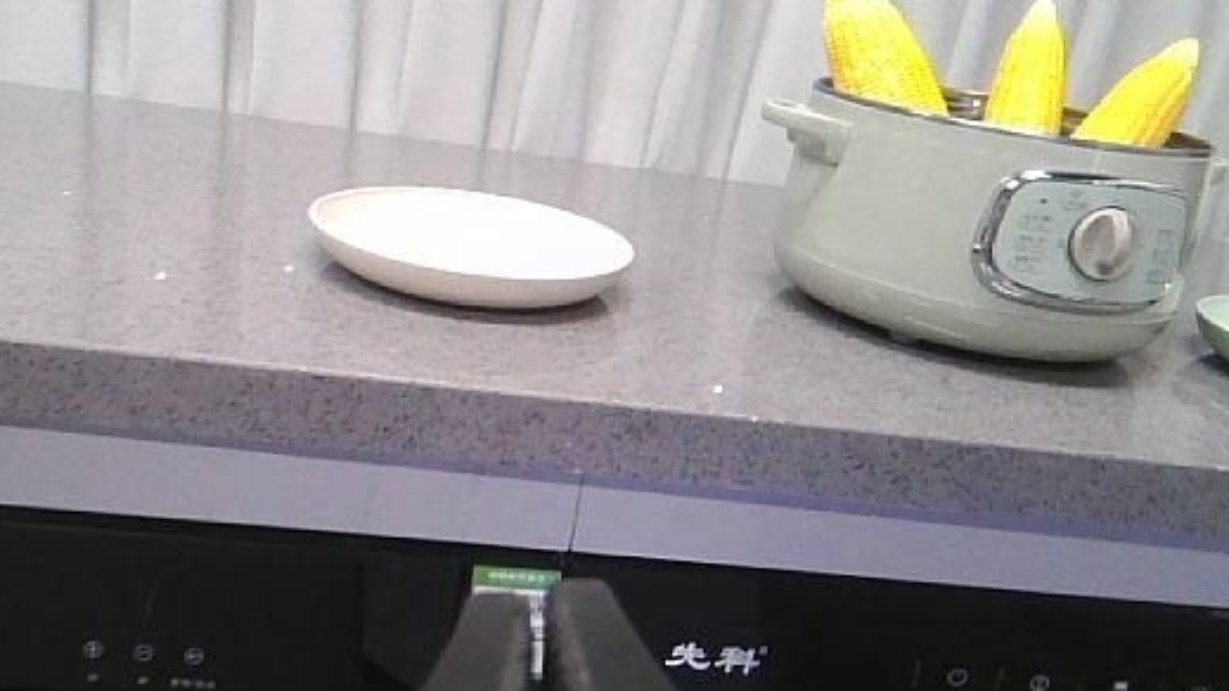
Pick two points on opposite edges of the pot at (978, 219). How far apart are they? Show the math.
Real span ≈ 12.3 cm
Edge pixels: (956, 345), (996, 127)
Span in the image = √((996 − 956)² + (345 − 127)²) = 222 px
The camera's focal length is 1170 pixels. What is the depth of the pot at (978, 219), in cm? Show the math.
Depth = focal length × real span / span in the image = 1170 × 12.3 / 222 = 64.8 cm
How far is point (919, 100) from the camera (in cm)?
73.5
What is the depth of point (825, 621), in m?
0.623
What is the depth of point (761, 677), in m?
0.633
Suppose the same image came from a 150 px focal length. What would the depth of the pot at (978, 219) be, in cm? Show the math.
Depth = focal length × real span / span in the image = 150 × 12.3 / 222 = 8.3 cm
